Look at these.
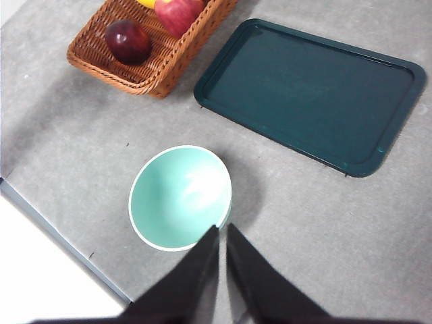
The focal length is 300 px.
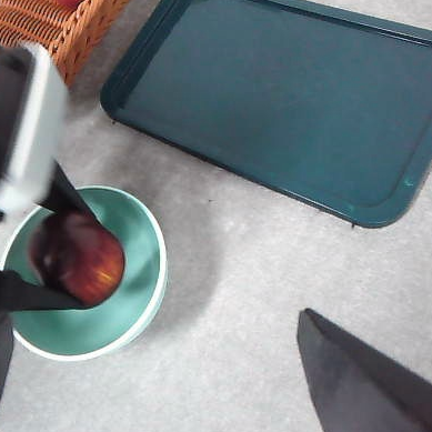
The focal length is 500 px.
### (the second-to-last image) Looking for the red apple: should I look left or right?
Left

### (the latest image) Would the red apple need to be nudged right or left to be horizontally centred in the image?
Right

